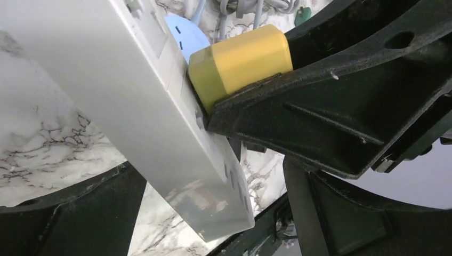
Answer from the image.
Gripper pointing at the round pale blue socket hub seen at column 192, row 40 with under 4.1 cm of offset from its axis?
yes

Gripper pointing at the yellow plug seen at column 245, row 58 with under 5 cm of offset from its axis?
no

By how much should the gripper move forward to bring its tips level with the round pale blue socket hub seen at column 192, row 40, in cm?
13.8 cm

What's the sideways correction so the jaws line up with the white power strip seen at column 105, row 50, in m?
0.029 m to the left

